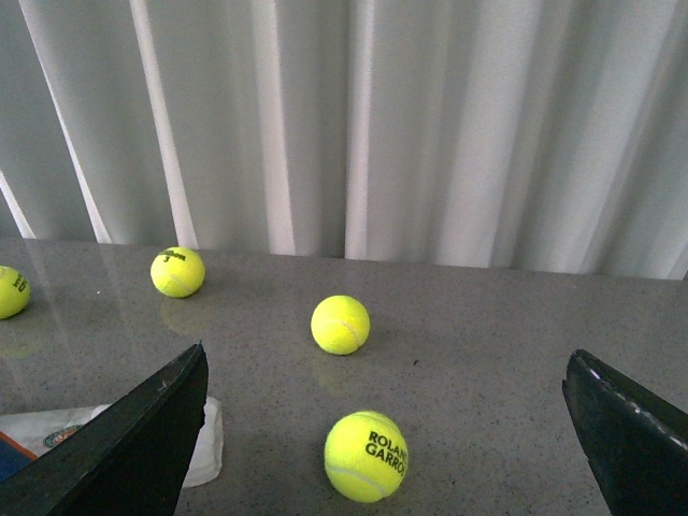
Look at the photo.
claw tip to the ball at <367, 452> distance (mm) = 250
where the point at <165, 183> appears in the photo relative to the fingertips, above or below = above
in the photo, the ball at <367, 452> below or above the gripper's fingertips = below
